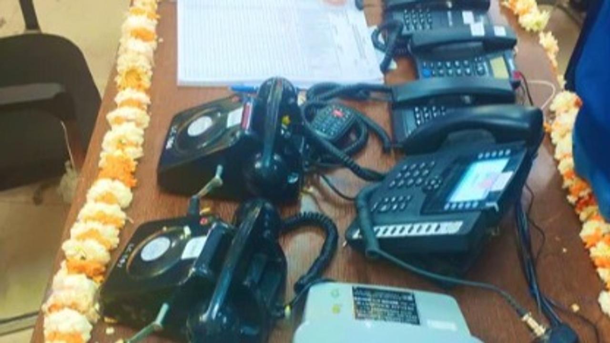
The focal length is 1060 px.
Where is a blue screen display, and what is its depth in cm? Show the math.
Position in the image: (478, 180)
Endpoints: (452, 202), (507, 158)
Size in the image = sqrt((507 - 452)^2 + (202 - 158)^2) = 70 px
Physical size: about 8.5 cm
Depth = focal length * physical size / size in the image = 1060 * 8.5 / 70 = 128.7 cm
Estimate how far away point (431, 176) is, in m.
1.307
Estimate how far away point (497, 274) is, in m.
1.306
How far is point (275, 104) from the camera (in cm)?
134.9
